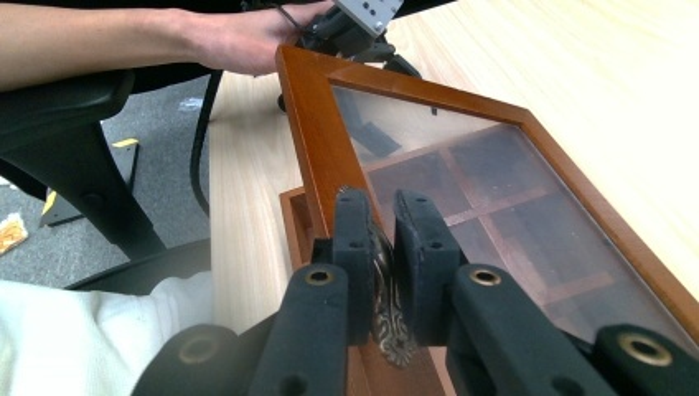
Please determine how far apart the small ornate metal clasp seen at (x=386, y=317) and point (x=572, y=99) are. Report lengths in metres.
0.351 m
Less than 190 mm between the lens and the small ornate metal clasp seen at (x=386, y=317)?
Yep
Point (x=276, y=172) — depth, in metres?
0.357 m
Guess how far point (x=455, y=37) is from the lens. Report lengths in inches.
17.1 in
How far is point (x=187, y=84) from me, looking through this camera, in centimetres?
172.9 cm
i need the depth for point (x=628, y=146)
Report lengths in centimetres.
30.6 cm
